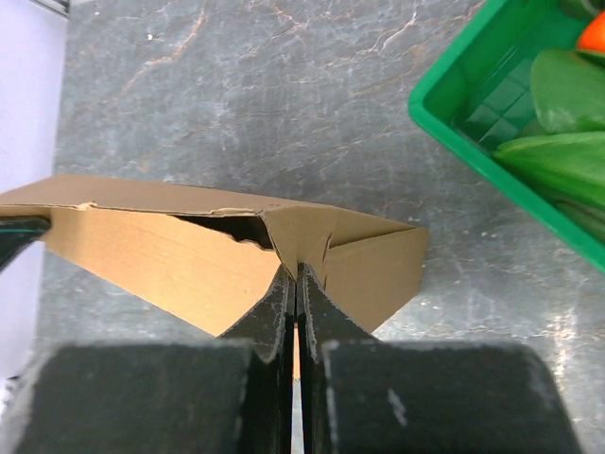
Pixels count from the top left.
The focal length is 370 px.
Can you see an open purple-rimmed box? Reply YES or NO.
NO
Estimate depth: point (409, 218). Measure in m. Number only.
0.330
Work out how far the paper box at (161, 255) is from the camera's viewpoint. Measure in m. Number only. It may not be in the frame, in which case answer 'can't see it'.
0.221
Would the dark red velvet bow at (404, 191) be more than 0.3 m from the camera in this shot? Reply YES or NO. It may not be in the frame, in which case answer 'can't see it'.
can't see it
